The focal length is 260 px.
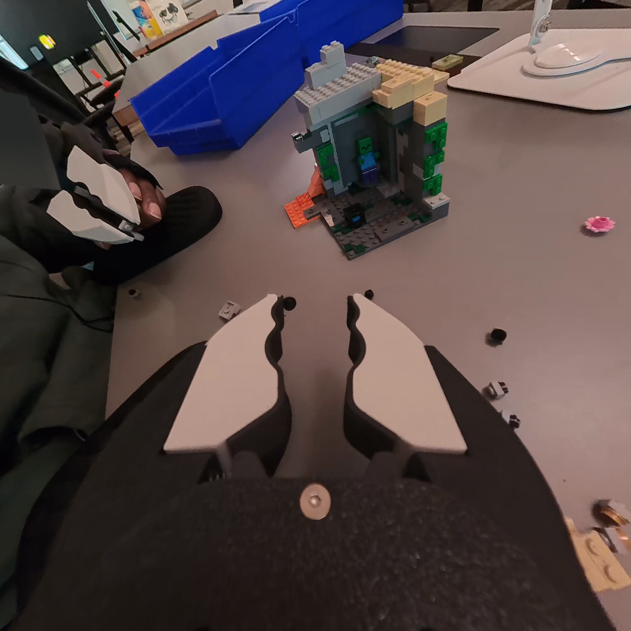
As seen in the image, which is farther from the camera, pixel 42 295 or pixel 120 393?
pixel 42 295

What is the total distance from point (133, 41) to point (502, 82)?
6.217 meters

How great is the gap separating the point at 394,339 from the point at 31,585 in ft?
0.786

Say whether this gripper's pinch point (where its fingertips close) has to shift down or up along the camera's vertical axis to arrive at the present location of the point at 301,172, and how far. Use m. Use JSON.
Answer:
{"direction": "up", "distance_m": 0.187}

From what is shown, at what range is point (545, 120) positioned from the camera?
0.272 metres

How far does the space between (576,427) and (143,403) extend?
191mm

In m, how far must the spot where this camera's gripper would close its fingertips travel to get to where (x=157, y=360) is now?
0.182

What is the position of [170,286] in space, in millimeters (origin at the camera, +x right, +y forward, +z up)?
(-166, 301, 33)

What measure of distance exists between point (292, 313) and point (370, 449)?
0.164 m

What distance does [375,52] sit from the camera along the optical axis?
54.7 cm

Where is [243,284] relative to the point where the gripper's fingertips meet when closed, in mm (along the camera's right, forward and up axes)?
(-73, 123, 23)

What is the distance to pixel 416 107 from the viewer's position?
190 millimetres

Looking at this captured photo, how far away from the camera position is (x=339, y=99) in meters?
0.216

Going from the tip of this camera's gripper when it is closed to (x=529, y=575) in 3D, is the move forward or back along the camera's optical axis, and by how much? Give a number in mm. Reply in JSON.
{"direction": "back", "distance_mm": 103}

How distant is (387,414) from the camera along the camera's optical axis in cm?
7.0

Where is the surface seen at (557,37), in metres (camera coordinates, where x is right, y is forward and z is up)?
(0.317, 0.347, 0.364)

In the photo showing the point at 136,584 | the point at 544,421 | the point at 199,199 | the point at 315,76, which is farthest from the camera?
the point at 199,199

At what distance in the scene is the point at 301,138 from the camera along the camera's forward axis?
0.245 m

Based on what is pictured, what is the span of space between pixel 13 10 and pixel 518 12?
19.325 feet

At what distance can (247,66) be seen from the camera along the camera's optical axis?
0.432m

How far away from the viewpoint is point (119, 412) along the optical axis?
0.645 ft

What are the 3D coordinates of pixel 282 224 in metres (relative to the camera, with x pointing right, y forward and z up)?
(-0.038, 0.305, 0.104)

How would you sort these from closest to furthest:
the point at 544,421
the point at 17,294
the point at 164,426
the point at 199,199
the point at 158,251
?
the point at 164,426
the point at 544,421
the point at 17,294
the point at 158,251
the point at 199,199

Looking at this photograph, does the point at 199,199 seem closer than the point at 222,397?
No

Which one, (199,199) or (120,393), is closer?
(120,393)

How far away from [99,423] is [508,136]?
473mm

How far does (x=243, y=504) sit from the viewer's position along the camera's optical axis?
0.049 meters
